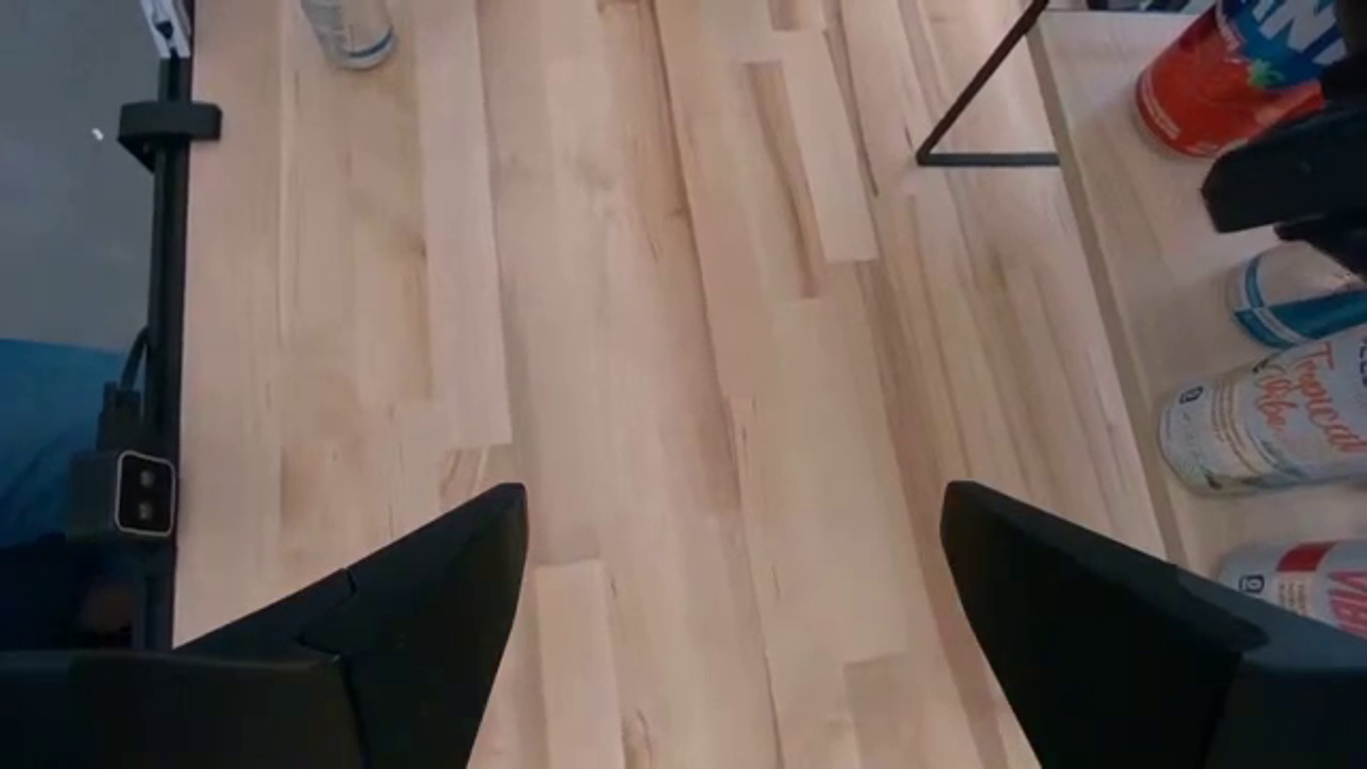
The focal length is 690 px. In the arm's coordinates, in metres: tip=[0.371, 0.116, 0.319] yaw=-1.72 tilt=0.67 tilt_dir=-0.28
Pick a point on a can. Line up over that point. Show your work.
Can: pixel (1231, 82)
Going straight down, the gripper lands at: (638, 581)
Error right in the picture ~ 0.271 m
Error up in the picture ~ 0.226 m
Picture right, in the arm's axes = (cos(yaw), sin(yaw)) = (cos(-1.72), sin(-1.72)) = (-0.149, -0.989)
Picture up, in the arm's axes = (-sin(yaw), cos(yaw)) = (0.989, -0.149)
Move = error right * picture right + error up * picture up = 0.271 * (-0.149, -0.989) + 0.226 * (0.989, -0.149) = (0.183, -0.302) m
Goal = tip + move = (0.371, 0.116) + (0.183, -0.302) = (0.554, -0.186) m
Distance to move = sqrt(0.183**2 + (-0.302)**2) = 0.353 m
Lined up already (within 0.02 m)? 0.353 >= 0.02, so no
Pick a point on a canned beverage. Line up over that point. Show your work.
Canned beverage: pixel (1261, 428)
Going straight down, the gripper lands at: (638, 581)
Error right in the picture ~ 0.242 m
Error up in the picture ~ 0.054 m
Picture right, in the arm's axes = (cos(yaw), sin(yaw)) = (cos(-1.72), sin(-1.72)) = (-0.149, -0.989)
Picture up, in the arm's axes = (-sin(yaw), cos(yaw)) = (0.989, -0.149)
Move = error right * picture right + error up * picture up = 0.242 * (-0.149, -0.989) + 0.054 * (0.989, -0.149) = (0.017, -0.247) m
Goal = tip + move = (0.371, 0.116) + (0.017, -0.247) = (0.388, -0.131) m
Distance to move = sqrt(0.017**2 + (-0.247)**2) = 0.248 m
Lined up already (within 0.02 m)? 0.248 >= 0.02, so no
